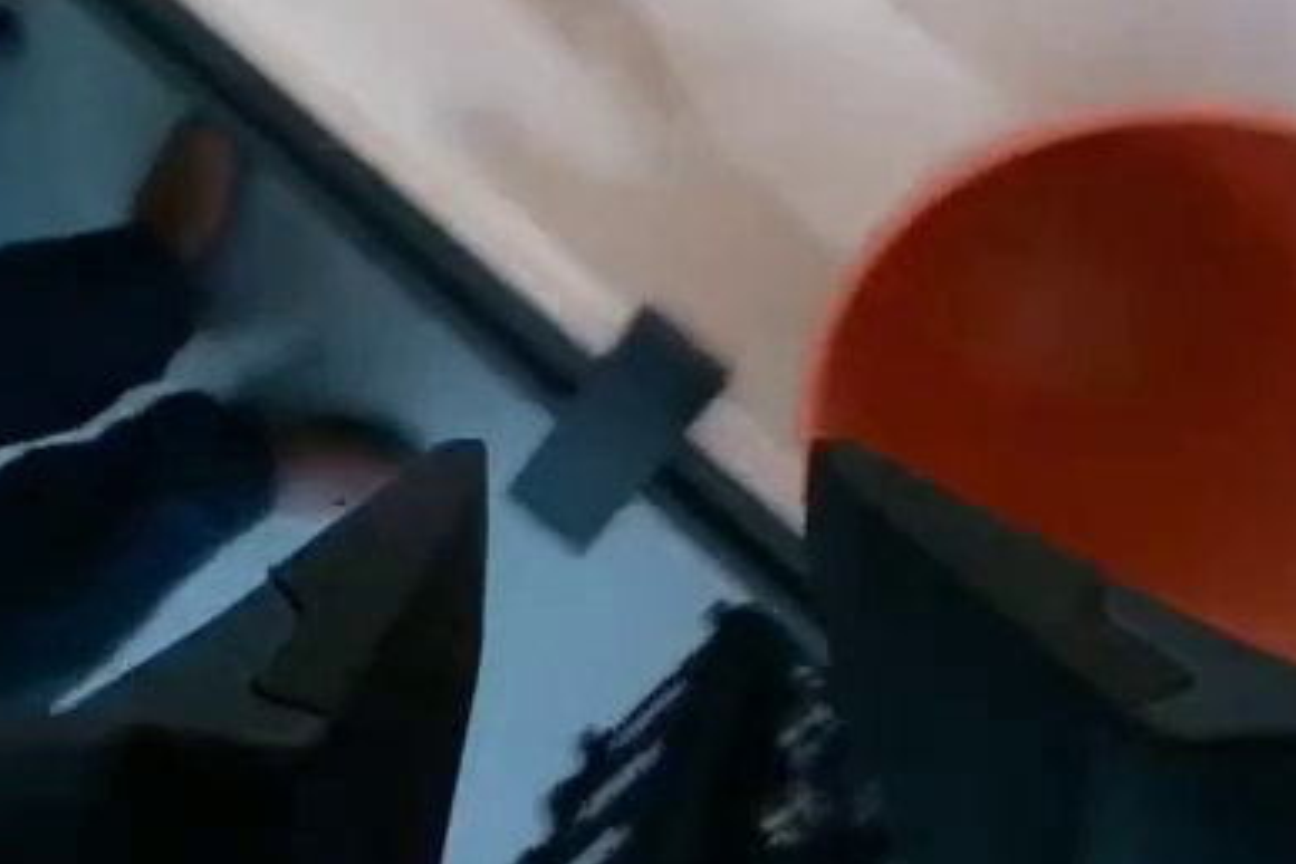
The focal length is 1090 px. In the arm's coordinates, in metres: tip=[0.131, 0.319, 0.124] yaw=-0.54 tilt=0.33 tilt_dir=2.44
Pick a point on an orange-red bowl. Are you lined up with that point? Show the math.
Orange-red bowl: pixel (1230, 373)
Spot straight below the gripper: (811, 211)
Gap right in the image ~ 0.081 m
Gap up in the image ~ -0.022 m
Image right, in the arm's axes = (cos(yaw), sin(yaw)) = (cos(-0.54), sin(-0.54)) = (0.858, -0.514)
Image up, in the arm's axes = (-sin(yaw), cos(yaw)) = (0.514, 0.858)
Move = gap right * image right + gap up * image up = 0.081 * (0.858, -0.514) + (-0.022) * (0.514, 0.858) = (0.058, -0.061) m
Target = tip + move = (0.131, 0.319) + (0.058, -0.061) = (0.189, 0.258) m
Length of the move = sqrt(0.058**2 + (-0.061)**2) = 0.084 m
Lined up (within 0.02 m)? 0.084 >= 0.02, so no
